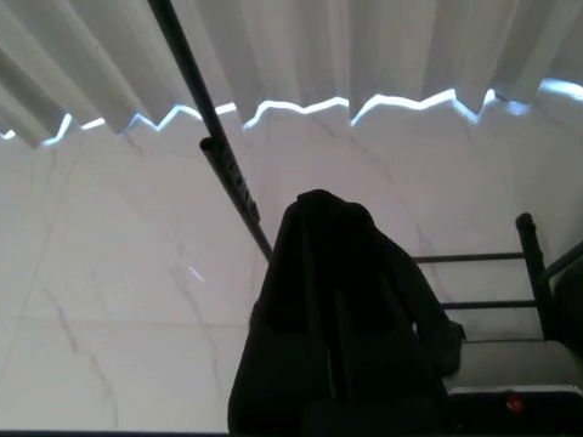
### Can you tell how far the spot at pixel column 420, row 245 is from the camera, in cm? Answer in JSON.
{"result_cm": 122.8}

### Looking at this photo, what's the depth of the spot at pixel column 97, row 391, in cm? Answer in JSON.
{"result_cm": 115.7}

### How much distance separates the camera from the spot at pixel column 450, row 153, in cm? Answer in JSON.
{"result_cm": 134.9}

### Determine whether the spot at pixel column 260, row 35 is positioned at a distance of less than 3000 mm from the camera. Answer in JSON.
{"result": true}

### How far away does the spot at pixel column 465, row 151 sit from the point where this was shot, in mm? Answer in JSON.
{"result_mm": 1345}

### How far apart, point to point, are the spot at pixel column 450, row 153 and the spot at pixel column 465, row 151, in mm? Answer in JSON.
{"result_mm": 52}

